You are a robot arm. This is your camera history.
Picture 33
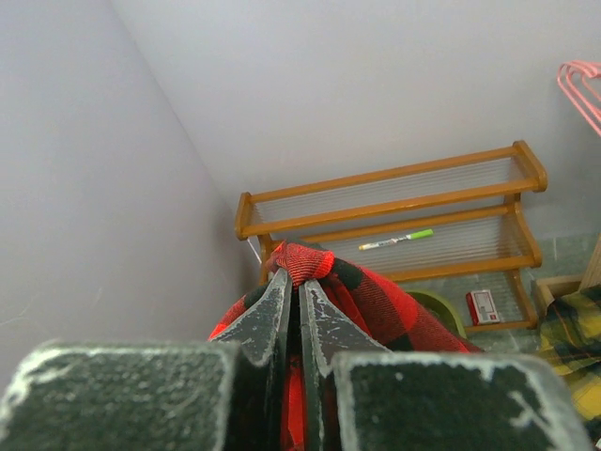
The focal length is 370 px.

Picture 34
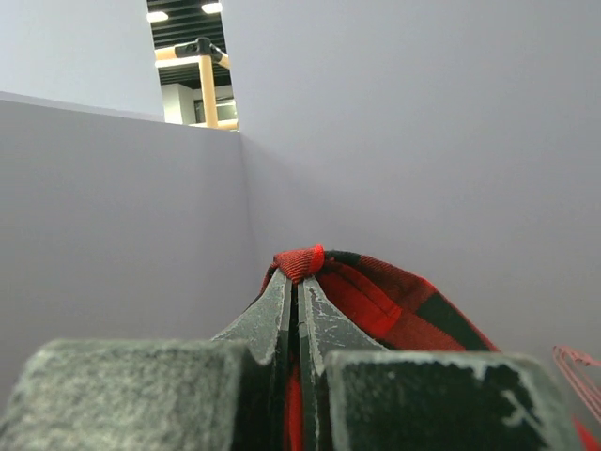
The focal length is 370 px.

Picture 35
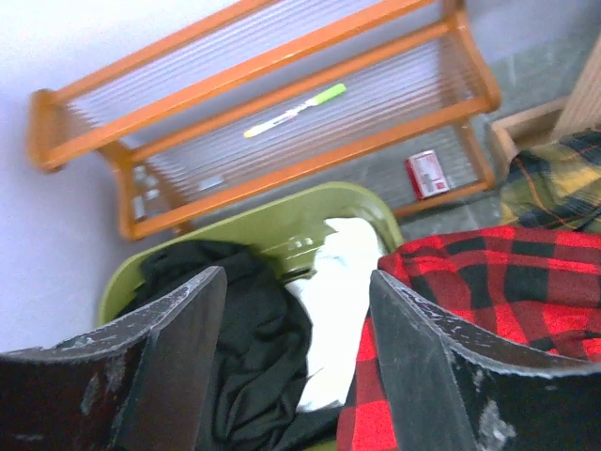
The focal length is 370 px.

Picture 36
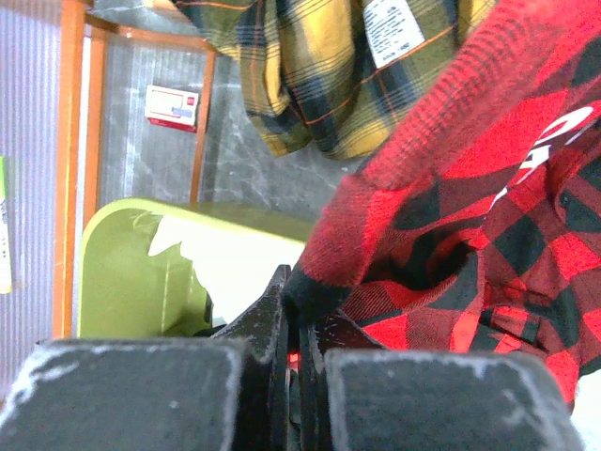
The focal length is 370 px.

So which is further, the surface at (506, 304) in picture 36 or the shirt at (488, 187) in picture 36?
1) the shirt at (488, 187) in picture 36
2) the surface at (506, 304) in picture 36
2
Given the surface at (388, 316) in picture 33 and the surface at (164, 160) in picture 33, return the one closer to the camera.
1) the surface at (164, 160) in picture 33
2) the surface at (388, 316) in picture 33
2
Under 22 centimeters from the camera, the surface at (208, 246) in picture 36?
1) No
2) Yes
1
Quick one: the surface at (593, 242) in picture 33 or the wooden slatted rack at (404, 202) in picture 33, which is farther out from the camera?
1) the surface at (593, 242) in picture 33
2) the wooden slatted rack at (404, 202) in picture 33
1
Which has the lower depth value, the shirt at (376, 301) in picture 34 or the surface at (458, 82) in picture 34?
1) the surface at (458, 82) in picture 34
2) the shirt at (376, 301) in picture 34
2
